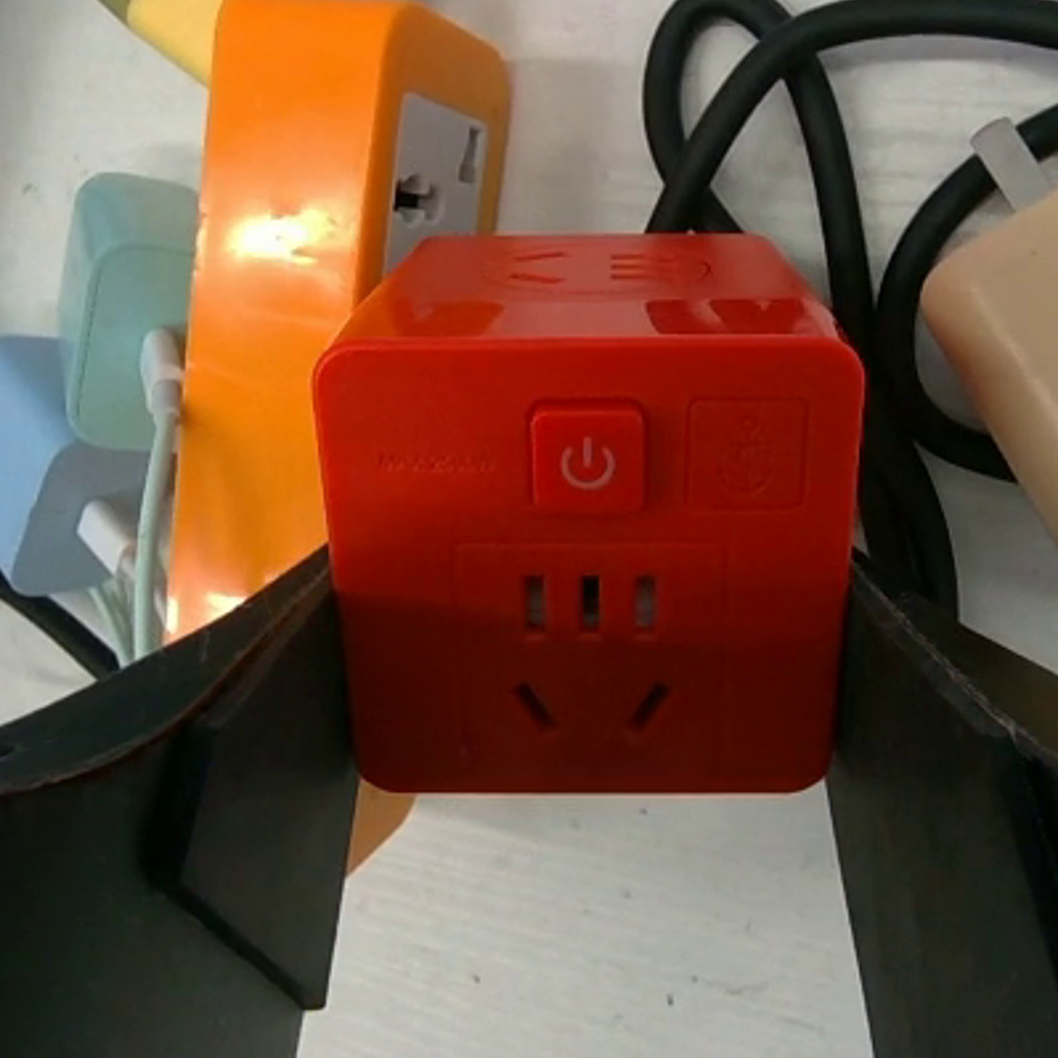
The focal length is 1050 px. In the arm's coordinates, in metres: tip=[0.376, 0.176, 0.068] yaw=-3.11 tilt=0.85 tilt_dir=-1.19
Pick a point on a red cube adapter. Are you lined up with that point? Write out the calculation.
Red cube adapter: pixel (592, 436)
Spot straight below the gripper: (594, 563)
Error right in the image: about 0.014 m
Error up in the image: about 0.023 m
Image right, in the arm's axes = (cos(yaw), sin(yaw)) = (cos(-3.11), sin(-3.11)) = (-1.000, -0.032)
Image up, in the arm's axes = (-sin(yaw), cos(yaw)) = (0.032, -1.000)
Move = error right * image right + error up * image up = 0.014 * (-1.000, -0.032) + 0.023 * (0.032, -1.000) = (-0.013, -0.023) m
Goal = tip + move = (0.376, 0.176) + (-0.013, -0.023) = (0.363, 0.153) m
Length of the move = sqrt((-0.013)^2 + (-0.023)^2) = 0.026 m
Lined up (within 0.02 m)? 0.026 >= 0.02, so no
